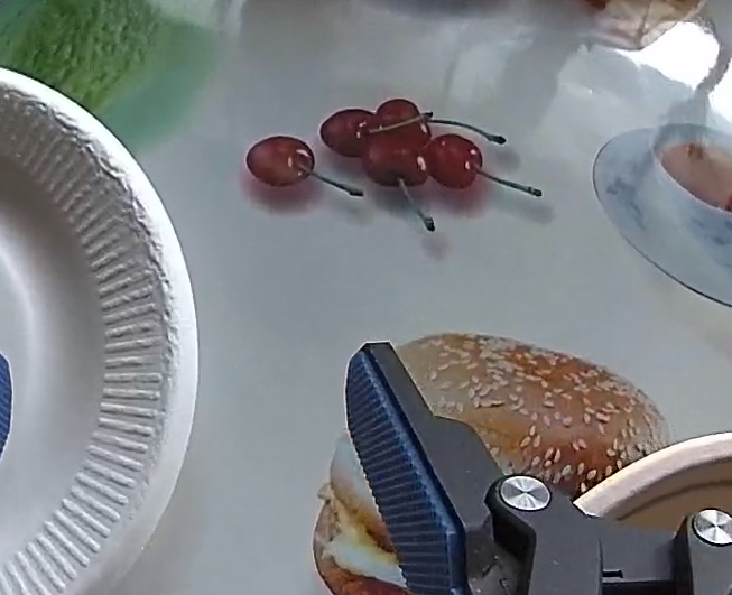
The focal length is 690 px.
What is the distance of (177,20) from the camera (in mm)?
212

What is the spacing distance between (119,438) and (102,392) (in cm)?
1.4

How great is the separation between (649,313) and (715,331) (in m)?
0.026

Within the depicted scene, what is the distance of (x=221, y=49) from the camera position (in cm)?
20.9

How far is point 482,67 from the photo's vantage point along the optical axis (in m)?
0.221

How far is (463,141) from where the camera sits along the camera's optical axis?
0.683 feet

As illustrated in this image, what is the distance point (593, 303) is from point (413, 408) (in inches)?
4.32

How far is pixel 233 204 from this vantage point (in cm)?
18.9

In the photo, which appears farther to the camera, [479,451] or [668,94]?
[668,94]

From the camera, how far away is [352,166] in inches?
7.85

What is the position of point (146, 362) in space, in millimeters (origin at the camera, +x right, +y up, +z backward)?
(-51, -16, -157)

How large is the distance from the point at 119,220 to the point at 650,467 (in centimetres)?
13.4

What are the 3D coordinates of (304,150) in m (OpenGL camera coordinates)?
(-0.018, 0.043, -0.199)

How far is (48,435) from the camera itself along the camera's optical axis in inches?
6.13

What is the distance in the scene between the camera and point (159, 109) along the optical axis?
19.8 cm

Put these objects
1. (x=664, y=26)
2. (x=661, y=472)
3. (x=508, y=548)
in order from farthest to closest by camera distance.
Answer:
(x=664, y=26), (x=661, y=472), (x=508, y=548)

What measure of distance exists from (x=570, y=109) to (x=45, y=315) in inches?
6.89

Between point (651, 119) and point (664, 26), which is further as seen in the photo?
point (664, 26)

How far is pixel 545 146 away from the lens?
212 millimetres

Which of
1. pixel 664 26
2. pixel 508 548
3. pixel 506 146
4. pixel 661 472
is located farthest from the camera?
pixel 664 26

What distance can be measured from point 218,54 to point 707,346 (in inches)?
7.14

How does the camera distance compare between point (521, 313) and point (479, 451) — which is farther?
point (521, 313)

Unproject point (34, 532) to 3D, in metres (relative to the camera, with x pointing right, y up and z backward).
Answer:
(-0.074, -0.059, -0.144)
